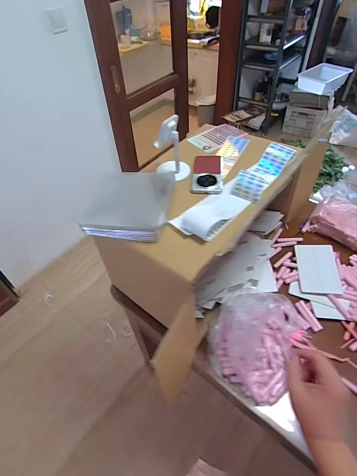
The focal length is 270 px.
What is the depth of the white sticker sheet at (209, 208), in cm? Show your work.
Edge pixels: (169, 223), (234, 180)
Real span ≈ 18.1 cm
Span in the image = √((234 − 169)² + (223 − 180)²) = 78 px
Depth = focal length × real span / span in the image = 270 × 18.1 / 78 = 62.7 cm
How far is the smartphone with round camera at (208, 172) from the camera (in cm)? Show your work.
Edge pixels: (207, 155), (207, 194)
Real span ≈ 10.7 cm
Span in the image = 194 − 155 = 39 px
Depth = focal length × real span / span in the image = 270 × 10.7 / 39 = 74.1 cm
